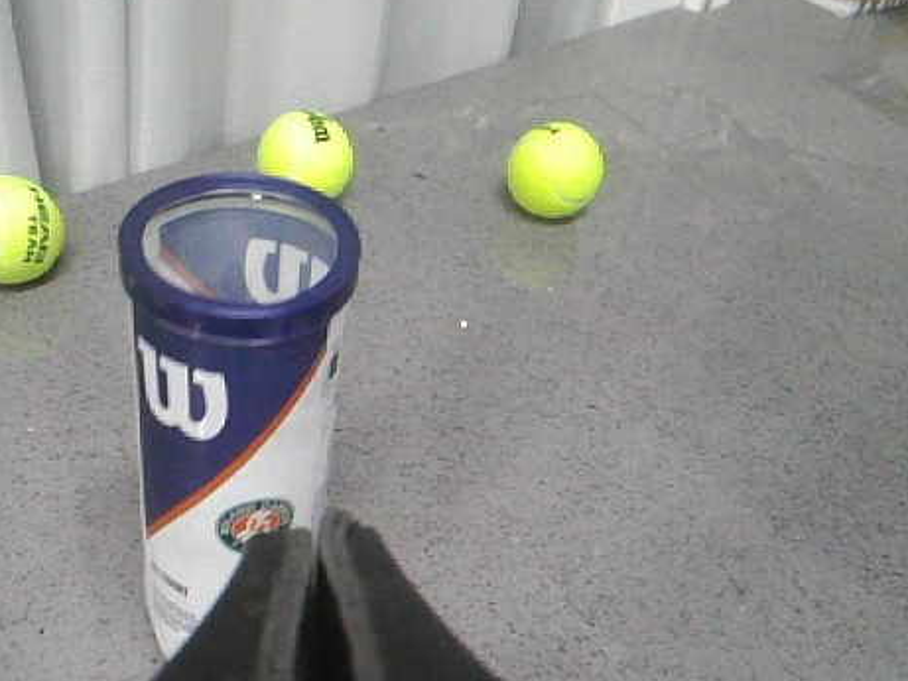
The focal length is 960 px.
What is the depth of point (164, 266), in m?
0.30
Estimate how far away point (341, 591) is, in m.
0.10
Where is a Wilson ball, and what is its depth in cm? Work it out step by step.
Position in the image: (6, 227)
Edges: (7, 176), (7, 284)
Apparent size = 284 − 176 = 108 px
True size ≈ 6.4 cm
Depth = focal length × true size / apparent size = 960 × 6.4 / 108 = 56.9 cm
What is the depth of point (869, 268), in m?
0.69
